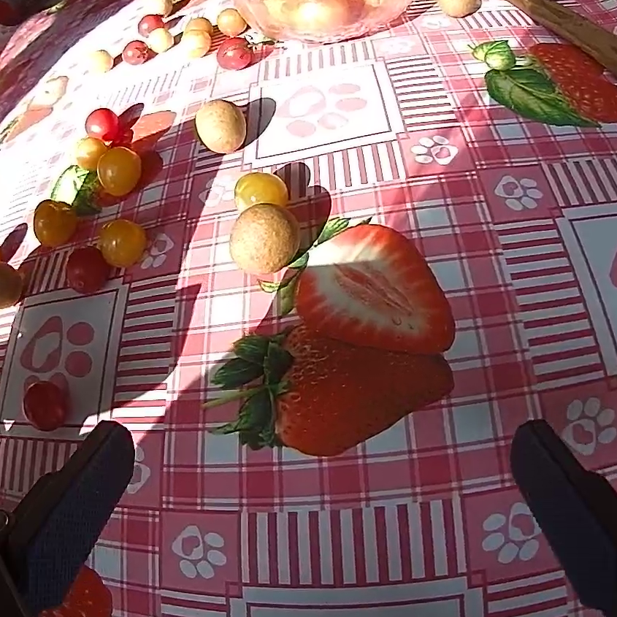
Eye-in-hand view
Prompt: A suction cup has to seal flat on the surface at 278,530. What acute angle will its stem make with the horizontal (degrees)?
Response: 90 degrees

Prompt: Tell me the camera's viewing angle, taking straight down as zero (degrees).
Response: 30 degrees

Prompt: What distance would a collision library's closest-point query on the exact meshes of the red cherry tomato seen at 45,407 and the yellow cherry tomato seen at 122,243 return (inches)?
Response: 2 inches

